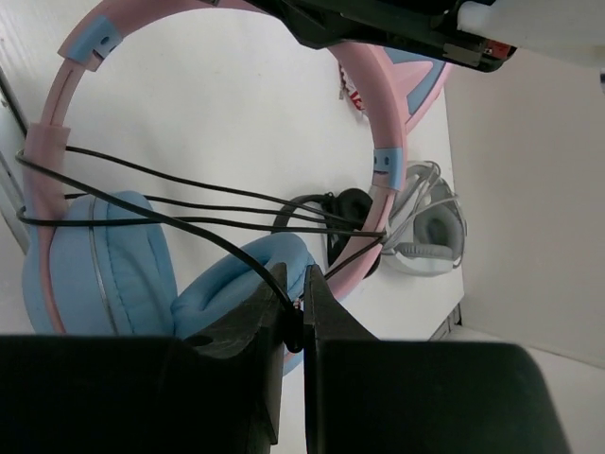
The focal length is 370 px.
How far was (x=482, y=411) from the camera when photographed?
30 mm

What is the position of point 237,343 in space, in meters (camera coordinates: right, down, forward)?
(-0.014, 0.023, 0.071)

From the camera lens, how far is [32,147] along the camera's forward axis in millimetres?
192

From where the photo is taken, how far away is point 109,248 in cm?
19.5

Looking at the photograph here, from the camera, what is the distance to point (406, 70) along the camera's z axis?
190 mm

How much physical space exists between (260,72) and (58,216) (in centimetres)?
30.7

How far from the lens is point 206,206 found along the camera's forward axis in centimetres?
40.7

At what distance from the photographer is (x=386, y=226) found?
20.5 centimetres

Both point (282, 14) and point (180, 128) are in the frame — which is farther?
point (180, 128)

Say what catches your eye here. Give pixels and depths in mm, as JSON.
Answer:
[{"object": "cat-ear headphones", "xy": [113, 260], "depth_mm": 195}]

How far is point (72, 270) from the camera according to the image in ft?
0.62

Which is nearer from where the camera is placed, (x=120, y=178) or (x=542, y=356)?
(x=120, y=178)

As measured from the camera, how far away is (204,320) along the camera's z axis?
0.20m

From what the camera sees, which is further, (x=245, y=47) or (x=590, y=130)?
(x=590, y=130)

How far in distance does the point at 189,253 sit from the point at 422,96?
0.30 meters

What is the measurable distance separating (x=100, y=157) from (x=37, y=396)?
1.147 feet

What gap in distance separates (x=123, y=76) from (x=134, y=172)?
0.289ft

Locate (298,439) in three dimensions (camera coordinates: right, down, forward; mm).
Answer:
(-3, 44, 75)
